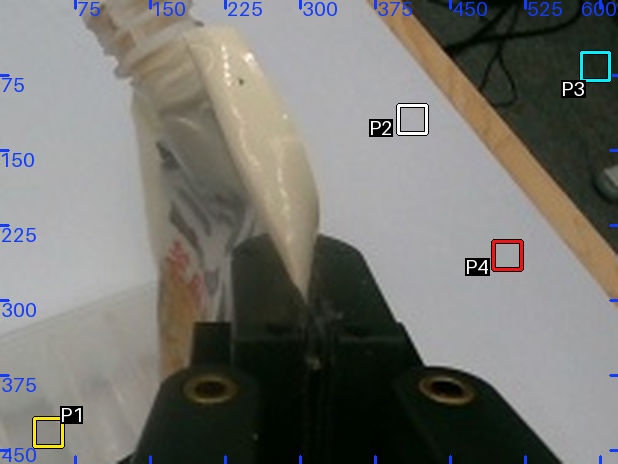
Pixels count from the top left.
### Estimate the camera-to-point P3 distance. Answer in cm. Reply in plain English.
Approximately 166.1 centimetres.

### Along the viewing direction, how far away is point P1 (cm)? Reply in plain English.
The camera is 24.8 centimetres from point P1.

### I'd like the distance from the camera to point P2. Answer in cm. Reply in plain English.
Maybe 41.1 centimetres.

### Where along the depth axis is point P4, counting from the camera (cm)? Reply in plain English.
Around 37.4 centimetres.

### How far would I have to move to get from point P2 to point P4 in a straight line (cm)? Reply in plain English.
Roughly 10.2 centimetres.

